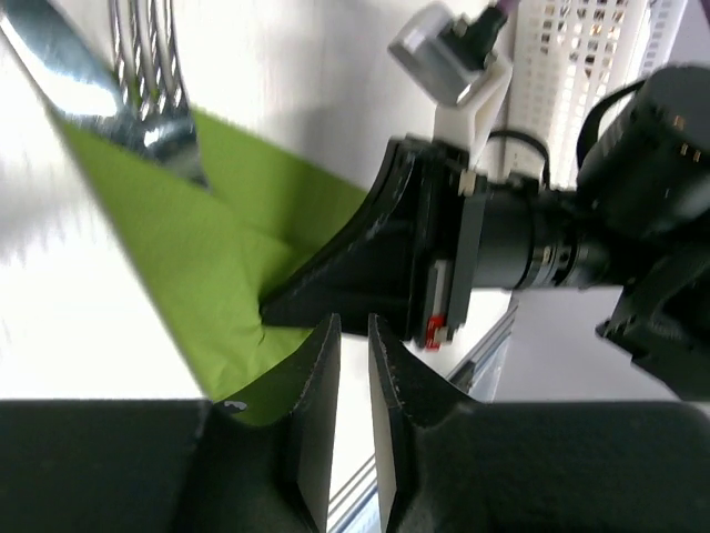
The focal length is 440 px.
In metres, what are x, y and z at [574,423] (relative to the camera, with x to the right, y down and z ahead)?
(0.017, 0.011, 0.032)

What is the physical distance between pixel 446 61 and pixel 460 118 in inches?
1.03

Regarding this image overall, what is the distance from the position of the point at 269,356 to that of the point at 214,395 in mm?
36

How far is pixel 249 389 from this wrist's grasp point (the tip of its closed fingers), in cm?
6.6

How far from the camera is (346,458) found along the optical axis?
405mm

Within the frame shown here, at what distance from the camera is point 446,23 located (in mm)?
177

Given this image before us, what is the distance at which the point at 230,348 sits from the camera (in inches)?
8.96

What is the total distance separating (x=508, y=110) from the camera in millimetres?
426

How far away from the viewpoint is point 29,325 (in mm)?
157

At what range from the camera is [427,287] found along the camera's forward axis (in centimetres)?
20.8

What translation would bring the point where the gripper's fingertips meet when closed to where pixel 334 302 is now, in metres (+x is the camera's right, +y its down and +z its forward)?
(-0.003, -0.002, 0.081)

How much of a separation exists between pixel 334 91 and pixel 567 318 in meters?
0.663

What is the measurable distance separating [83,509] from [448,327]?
0.646 ft

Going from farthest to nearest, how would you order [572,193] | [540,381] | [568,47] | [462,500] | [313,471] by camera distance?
1. [540,381]
2. [568,47]
3. [572,193]
4. [313,471]
5. [462,500]

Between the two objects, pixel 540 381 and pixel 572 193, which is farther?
pixel 540 381

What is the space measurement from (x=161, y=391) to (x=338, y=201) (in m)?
0.140

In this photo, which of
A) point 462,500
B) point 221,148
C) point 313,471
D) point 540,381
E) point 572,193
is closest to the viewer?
point 462,500

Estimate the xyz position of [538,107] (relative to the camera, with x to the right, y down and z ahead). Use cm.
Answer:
(18.2, -15.4, 39.9)

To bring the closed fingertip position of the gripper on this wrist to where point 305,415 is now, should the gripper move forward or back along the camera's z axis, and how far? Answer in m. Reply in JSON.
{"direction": "back", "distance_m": 0.082}

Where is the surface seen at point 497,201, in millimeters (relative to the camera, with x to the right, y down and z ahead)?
(75, -35, 210)

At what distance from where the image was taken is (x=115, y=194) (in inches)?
6.41

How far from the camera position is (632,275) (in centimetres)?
21.3

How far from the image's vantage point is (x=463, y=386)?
622 mm

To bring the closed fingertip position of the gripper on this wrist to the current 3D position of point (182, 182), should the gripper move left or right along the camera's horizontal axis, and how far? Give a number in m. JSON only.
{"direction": "left", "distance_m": 0.064}

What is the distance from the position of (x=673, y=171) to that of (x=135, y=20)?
20.9 cm

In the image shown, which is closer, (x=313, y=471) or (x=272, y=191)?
(x=313, y=471)

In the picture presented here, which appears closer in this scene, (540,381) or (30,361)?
(30,361)
